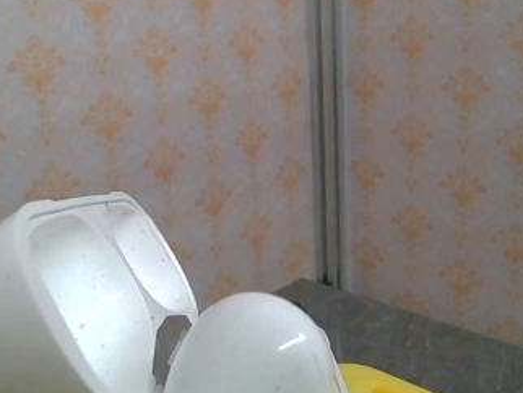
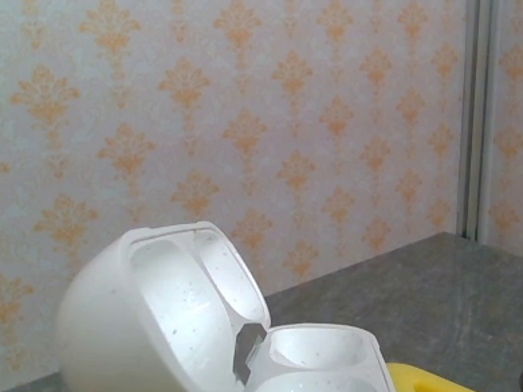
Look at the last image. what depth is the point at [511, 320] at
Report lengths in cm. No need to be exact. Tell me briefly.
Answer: The camera sees the point at [511, 320] at a depth of 60 cm.
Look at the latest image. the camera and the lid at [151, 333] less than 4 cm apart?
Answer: no
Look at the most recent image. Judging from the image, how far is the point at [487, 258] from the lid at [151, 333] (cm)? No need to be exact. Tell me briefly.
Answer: The real-world distance between the point at [487, 258] and the lid at [151, 333] is approximately 79 cm.
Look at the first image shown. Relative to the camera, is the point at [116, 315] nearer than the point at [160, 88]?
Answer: yes
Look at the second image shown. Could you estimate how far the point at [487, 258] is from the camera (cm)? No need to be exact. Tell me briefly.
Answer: Measured from the camera, the point at [487, 258] is 76 cm away.
